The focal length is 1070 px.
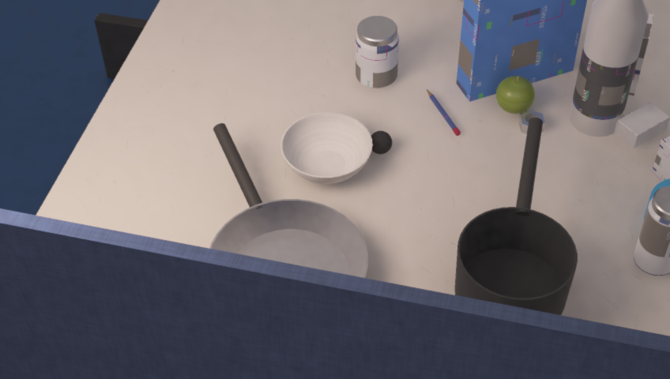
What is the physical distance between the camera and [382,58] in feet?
6.045

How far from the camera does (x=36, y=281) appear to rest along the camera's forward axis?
129.4cm

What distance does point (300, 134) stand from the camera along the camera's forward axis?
178.6cm

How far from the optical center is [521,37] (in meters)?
1.806

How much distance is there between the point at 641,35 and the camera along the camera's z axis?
1.666 meters

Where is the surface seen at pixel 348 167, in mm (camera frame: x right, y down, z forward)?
(23, -36, 1763)

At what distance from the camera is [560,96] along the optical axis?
1878mm

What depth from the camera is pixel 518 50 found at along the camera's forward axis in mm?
1826

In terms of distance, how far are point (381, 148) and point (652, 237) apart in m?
0.459

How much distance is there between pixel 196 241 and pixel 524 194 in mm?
509

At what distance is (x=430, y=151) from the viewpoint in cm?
179.3

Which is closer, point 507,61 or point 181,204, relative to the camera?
point 181,204

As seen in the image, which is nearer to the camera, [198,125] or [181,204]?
[181,204]

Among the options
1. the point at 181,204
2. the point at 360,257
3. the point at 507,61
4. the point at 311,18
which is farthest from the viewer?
the point at 311,18

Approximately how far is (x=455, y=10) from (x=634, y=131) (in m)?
0.452

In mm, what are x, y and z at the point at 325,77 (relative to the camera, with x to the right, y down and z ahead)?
(-16, -201, 1920)

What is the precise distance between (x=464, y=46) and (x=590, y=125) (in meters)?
0.250
